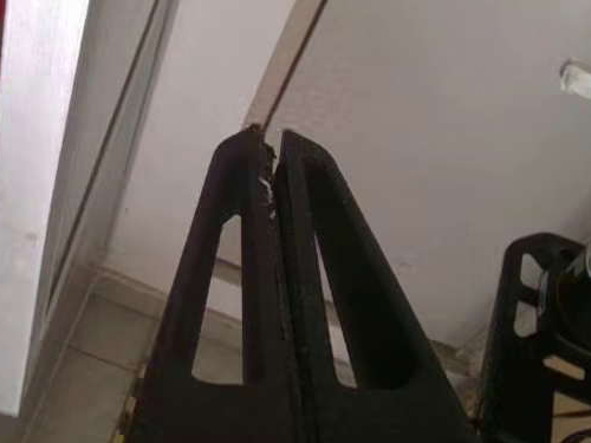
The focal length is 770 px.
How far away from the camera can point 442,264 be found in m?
1.37

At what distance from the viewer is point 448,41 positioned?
1.04 m

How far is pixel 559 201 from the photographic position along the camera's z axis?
1.21 metres

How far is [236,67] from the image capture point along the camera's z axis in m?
1.03

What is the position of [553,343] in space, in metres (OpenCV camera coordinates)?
(0.195, 0.092, 0.615)

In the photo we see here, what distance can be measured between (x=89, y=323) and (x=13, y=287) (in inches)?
52.11

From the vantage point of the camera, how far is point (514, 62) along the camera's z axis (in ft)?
3.43

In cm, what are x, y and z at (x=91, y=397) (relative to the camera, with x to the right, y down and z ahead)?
(-39.8, 34.5, 148.4)

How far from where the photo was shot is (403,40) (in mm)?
1051

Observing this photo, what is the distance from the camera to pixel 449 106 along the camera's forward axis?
112.2cm

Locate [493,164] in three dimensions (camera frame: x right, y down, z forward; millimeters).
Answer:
(293, -86, 1186)

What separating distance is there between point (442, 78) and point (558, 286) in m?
0.52

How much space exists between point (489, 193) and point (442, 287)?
25.4 cm

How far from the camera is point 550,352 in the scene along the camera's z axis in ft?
2.02

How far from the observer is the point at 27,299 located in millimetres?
288
